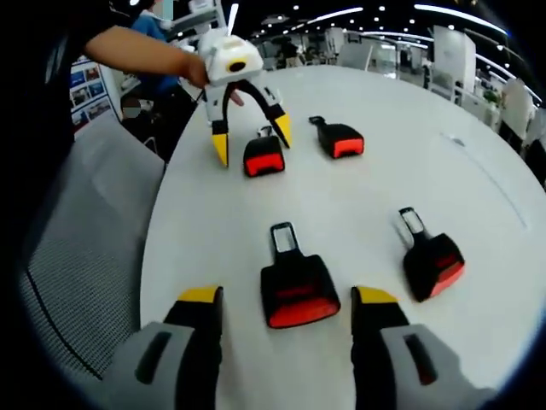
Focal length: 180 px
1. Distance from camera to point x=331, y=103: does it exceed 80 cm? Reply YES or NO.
NO
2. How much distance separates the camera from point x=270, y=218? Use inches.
It's roughly 7.1 in from the lens.
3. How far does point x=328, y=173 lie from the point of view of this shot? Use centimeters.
About 21.0 cm.
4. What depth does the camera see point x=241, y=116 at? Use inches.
Depth: 16.3 in.
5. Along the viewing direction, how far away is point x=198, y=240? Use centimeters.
That's 17.7 cm.
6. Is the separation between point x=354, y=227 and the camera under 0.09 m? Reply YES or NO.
NO
